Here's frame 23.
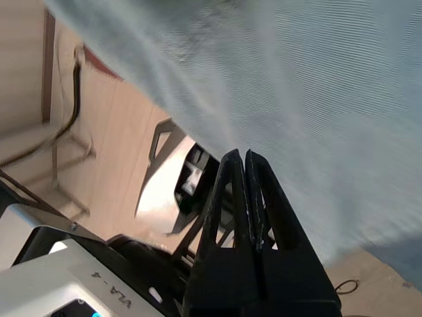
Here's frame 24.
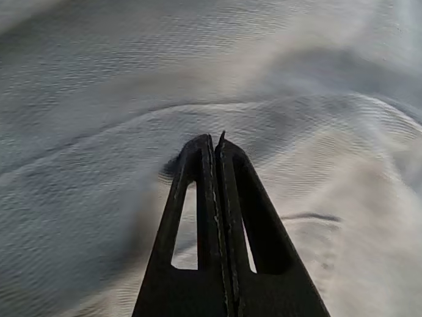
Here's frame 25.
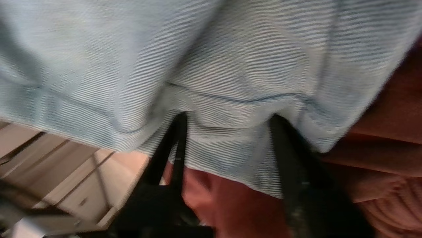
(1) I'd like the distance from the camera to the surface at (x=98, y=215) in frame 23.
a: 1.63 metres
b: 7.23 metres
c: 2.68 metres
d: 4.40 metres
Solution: a
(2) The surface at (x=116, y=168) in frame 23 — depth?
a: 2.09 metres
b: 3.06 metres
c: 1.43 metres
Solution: c
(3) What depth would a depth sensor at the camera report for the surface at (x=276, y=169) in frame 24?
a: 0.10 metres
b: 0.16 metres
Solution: b
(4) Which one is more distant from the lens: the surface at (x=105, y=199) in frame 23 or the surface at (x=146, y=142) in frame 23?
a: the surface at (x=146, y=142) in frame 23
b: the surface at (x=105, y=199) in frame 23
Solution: b
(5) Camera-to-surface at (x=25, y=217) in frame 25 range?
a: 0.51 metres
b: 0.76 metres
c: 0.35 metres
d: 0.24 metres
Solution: c
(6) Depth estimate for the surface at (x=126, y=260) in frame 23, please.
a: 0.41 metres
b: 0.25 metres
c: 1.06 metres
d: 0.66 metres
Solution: a
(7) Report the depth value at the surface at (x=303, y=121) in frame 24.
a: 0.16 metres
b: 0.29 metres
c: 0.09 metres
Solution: a
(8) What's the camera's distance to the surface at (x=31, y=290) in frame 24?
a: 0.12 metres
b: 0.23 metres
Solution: a
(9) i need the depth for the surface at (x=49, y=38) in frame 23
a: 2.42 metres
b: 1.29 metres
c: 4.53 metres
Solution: b
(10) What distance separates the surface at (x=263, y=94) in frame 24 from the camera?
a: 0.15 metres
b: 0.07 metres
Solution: a
